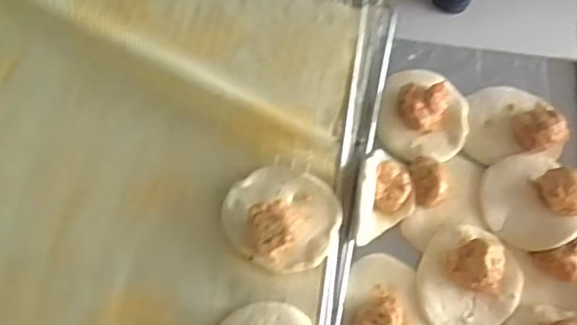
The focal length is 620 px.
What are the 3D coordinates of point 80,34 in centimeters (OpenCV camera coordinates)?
(-19.4, -11.9, 56.4)

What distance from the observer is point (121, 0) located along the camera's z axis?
580 millimetres

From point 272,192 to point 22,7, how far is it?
0.29 metres

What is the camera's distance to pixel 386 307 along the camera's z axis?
0.51 metres

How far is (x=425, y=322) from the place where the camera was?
53.0 cm

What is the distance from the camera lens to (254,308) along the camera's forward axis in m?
0.49

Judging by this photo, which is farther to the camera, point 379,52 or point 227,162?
point 379,52

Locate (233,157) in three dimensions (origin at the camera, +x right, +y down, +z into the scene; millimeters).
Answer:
(-49, -5, 534)

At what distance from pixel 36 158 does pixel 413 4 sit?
54.83 inches

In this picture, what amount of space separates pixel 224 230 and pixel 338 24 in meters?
0.22

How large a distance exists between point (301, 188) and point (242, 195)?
50 mm

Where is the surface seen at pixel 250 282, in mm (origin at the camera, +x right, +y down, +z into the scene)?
(-31, 97, 502)

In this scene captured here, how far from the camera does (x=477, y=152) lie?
22.82 inches

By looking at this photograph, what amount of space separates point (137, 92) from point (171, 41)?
0.06 m

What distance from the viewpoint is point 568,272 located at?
52.3 centimetres

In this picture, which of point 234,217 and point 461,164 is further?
point 461,164

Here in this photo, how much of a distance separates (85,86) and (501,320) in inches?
16.48

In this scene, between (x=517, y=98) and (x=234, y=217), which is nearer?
(x=234, y=217)

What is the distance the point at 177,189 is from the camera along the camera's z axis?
0.53 meters

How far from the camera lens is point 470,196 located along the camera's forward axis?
0.56 m

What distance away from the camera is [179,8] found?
0.58 metres
